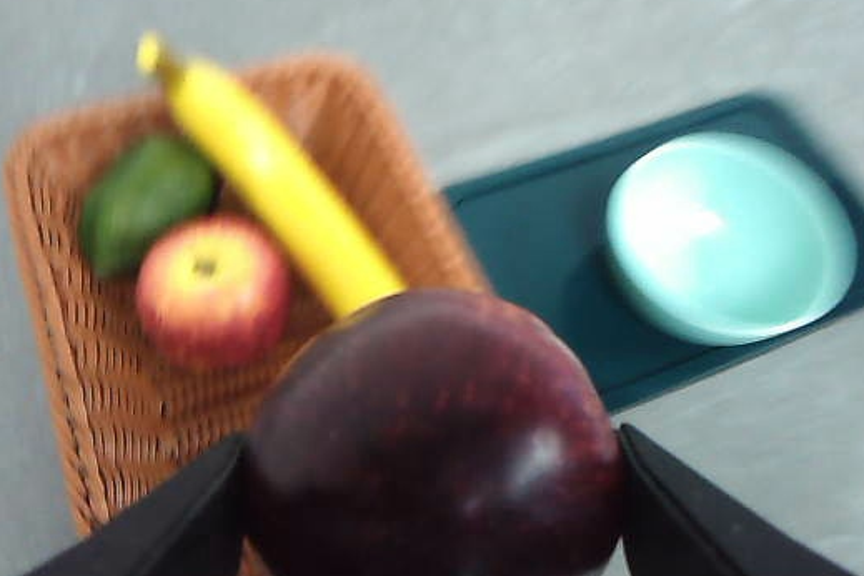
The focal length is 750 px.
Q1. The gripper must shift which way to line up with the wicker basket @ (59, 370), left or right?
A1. Left, judging by the image.

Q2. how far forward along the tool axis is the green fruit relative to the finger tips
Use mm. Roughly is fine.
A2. Something like 253 millimetres.

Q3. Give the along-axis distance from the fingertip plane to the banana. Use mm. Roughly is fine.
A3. Looks like 268 millimetres.

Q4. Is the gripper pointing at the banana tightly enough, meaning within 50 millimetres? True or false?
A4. False

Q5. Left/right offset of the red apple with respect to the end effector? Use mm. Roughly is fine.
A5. Looks like 100 millimetres to the left.

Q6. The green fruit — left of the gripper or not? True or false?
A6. True

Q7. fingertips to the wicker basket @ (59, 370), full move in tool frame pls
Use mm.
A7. Shift 164 millimetres to the left, 85 millimetres down and 188 millimetres forward.

